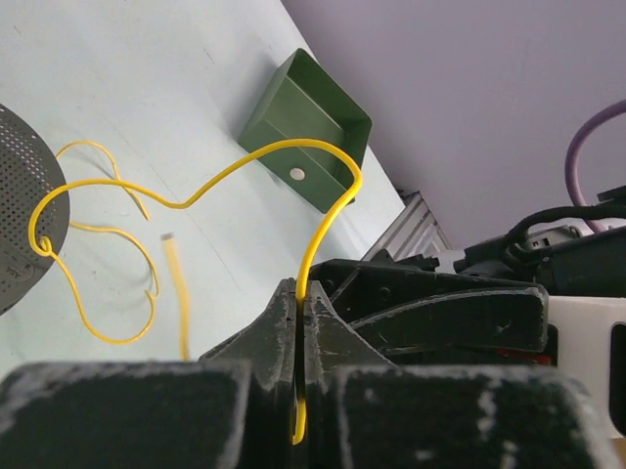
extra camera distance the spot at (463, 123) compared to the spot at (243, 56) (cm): 11.6
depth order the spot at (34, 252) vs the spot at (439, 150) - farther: spot at (439, 150)
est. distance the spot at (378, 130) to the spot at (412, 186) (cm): 13.7
